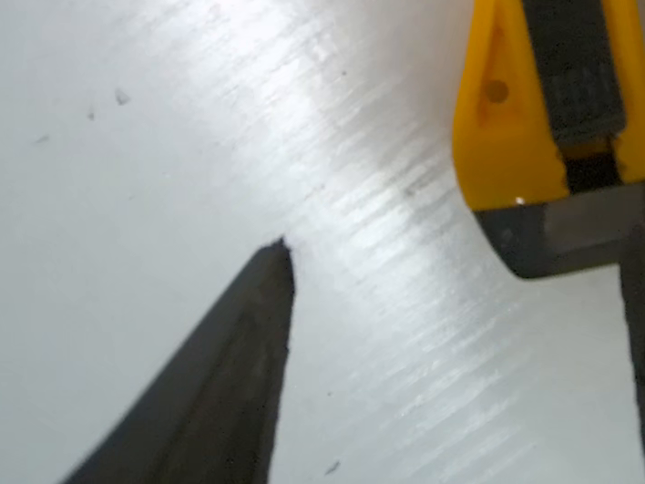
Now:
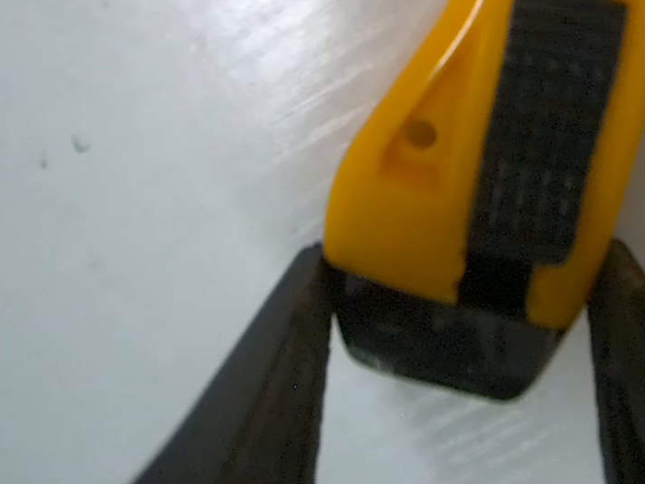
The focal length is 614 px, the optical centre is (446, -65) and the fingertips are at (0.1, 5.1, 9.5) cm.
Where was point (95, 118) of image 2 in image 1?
[133, 75]
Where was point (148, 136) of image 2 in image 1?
[177, 86]
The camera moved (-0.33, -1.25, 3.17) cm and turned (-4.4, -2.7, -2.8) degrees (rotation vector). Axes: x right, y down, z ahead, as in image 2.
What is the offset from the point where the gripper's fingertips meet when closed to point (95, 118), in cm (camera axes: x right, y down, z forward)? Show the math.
Same point in image 1: (133, 75)
Lens distortion: small
Corrected for the turn = (133, 75) rotated by (4.4, 2.7, 2.8) degrees = (167, 9)
Parallax in y = 9 - 118 = -109 px
Pixels from centre = 9 - (-65) = 74 px
Depth = (focal length * move down - pixels from centre * move ahead) / parallax = (614 * (-1.25) - 74 * 3.17) / (-109) = (-767.5 - 234.58) / (-109) = -1002.08 / (-109) = 9.2 cm
Right of the camera: about -5.3 cm
Down from the camera: about 2.5 cm
Offset = (right, down, depth) - fingertips = (-5.3, 2.5, 9.2) - (0.1, 5.1, 9.5) = (-5.4, -2.6, -0.3) cm
Is that point where the fingertips would close? no
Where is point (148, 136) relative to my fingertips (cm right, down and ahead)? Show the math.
Same point in image 1: (177, 86)
Lens distortion: small
Corrected for the turn = (177, 86) rotated by (4.4, 2.7, 2.8) degrees = (209, 22)
Parallax in y = 22 - 136 = -114 px
Pixels from centre = 22 - (-65) = 87 px
Depth = (focal length * move down - pixels from centre * move ahead) / parallax = (614 * (-1.25) - 87 * 3.17) / (-114) = (-767.5 - 275.79) / (-114) = -1043.29 / (-114) = 9.2 cm
Right of the camera: about -4.4 cm
Down from the camera: about 2.8 cm
Offset = (right, down, depth) - fingertips = (-4.4, 2.8, 9.2) - (0.1, 5.1, 9.5) = (-4.5, -2.3, -0.3) cm
Is that point where the fingertips would close? no
